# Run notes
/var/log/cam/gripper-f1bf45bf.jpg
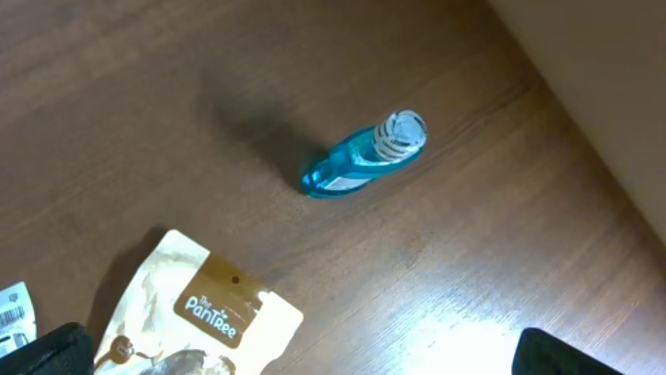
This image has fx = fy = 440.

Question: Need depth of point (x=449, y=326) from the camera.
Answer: 488 millimeters

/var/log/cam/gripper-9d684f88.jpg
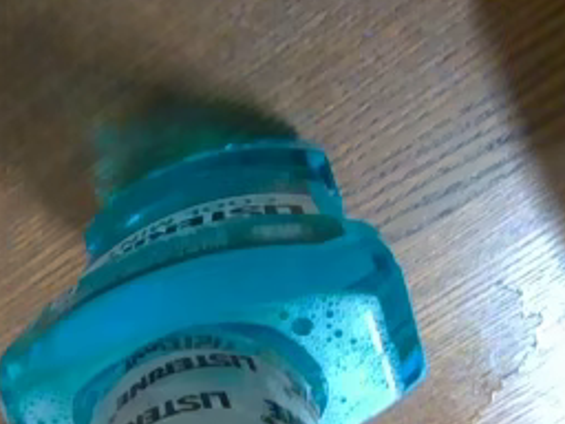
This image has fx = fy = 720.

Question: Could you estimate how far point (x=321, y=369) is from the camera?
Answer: 114 millimeters

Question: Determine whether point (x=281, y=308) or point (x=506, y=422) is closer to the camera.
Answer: Point (x=281, y=308)

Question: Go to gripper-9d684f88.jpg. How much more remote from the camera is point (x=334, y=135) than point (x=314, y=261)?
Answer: 126 millimeters

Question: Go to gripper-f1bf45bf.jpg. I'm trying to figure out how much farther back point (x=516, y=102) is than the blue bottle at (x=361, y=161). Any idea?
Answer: 232 millimeters

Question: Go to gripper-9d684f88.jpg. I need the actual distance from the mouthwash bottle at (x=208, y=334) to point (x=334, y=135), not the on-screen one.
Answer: 142 millimeters

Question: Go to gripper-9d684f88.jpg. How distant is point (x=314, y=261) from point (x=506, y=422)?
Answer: 189 millimeters

